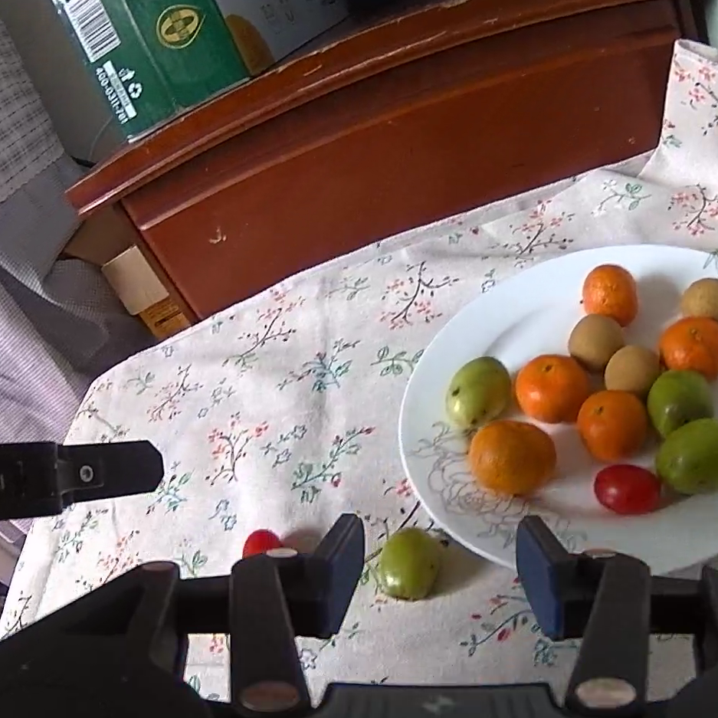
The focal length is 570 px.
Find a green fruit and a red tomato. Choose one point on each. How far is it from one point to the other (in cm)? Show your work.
Green fruit: pixel (697, 458), depth ~ 19.3 cm
Red tomato: pixel (625, 489), depth ~ 20.8 cm
Offset in the image plane ~ 2.7 cm
Depth offset = 20.8 - 19.3 = 1.5 cm
Total distance = sqrt(offset in the image plane**2 + depth offset**2) = sqrt(2.7**2 + 1.5**2) = 3.1 cm
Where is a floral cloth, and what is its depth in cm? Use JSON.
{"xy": [276, 368], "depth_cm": 38.0}
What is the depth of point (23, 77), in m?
0.536
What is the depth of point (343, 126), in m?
0.359
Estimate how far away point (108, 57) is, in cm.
29.8
